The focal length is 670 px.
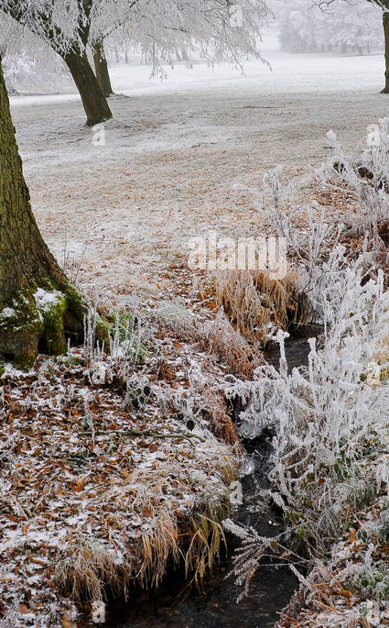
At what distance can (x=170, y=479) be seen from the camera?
12.3ft

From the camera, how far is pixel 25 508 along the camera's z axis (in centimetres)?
344

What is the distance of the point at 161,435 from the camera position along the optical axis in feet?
13.4

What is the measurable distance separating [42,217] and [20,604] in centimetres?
537

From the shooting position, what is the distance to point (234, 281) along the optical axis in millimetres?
5812

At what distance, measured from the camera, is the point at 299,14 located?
43.2 metres

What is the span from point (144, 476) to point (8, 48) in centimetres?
1137

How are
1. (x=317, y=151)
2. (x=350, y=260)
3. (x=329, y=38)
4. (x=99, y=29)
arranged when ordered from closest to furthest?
1. (x=350, y=260)
2. (x=317, y=151)
3. (x=99, y=29)
4. (x=329, y=38)

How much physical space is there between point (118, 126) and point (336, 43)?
104ft

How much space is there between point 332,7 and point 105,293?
30.6 m

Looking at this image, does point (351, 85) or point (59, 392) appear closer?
point (59, 392)

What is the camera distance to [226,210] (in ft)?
24.7

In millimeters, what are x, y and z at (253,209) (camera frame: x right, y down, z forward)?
(667, -1178, 7497)

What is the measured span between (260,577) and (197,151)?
29.0 feet

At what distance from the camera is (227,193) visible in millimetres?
8214

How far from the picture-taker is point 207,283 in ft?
19.1

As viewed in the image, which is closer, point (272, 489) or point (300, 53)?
point (272, 489)

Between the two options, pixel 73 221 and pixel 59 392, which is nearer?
pixel 59 392

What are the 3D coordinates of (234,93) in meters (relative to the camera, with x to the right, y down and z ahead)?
(1.16, -6.27, 18.93)

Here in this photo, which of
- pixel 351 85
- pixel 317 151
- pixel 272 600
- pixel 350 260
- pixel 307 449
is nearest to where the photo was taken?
pixel 272 600

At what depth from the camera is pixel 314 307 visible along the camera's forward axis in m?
6.01

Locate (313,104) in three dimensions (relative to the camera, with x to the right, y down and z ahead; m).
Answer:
(2.84, -4.99, 15.68)

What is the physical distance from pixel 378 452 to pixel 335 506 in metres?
0.46
